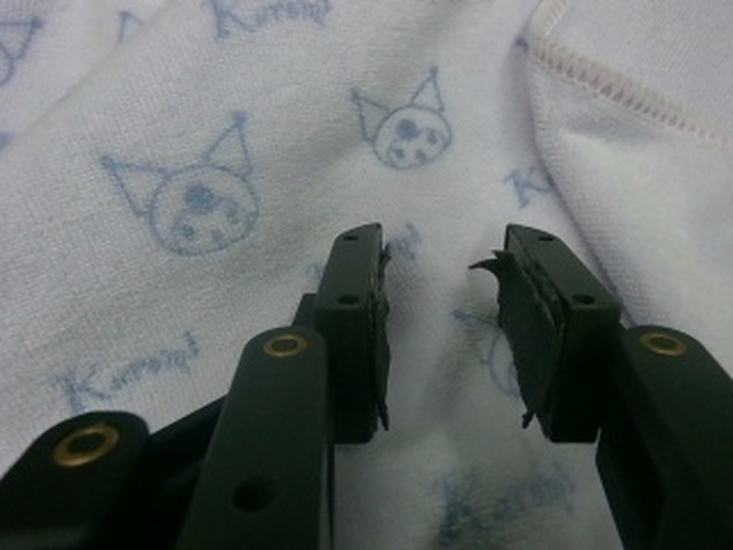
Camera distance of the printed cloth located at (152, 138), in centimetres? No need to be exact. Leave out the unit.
12
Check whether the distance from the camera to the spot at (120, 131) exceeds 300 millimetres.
No.
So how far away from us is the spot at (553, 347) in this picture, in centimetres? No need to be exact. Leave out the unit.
8
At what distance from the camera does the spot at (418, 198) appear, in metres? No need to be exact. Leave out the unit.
0.14
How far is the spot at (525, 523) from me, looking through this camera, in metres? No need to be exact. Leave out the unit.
0.11
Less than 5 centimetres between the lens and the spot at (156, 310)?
No.
